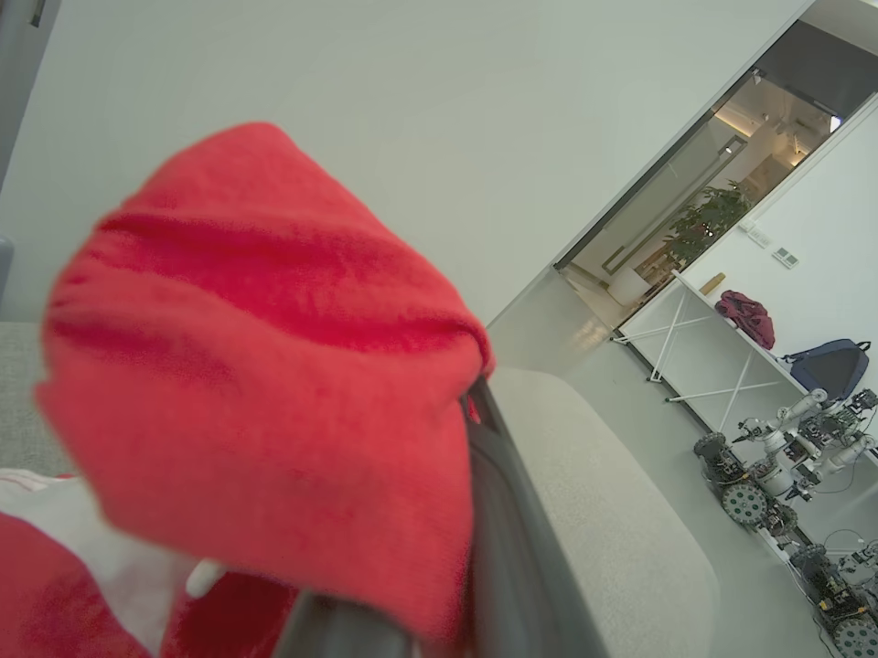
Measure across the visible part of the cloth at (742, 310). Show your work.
Actual size ≈ 44.7 cm
Edges: (722, 294), (774, 336)
Apparent size = √((774 - 722)² + (336 - 294)²) = 67 px
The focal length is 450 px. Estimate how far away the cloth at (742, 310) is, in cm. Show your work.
Depth = focal length · actual size / apparent size = 450 · 44.7 / 67 = 300.2 cm
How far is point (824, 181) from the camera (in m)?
3.085
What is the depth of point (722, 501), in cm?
244.1
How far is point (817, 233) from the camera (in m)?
3.064
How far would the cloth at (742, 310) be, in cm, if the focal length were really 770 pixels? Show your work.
Depth = focal length · actual size / apparent size = 770 · 44.7 / 67 = 513.7 cm
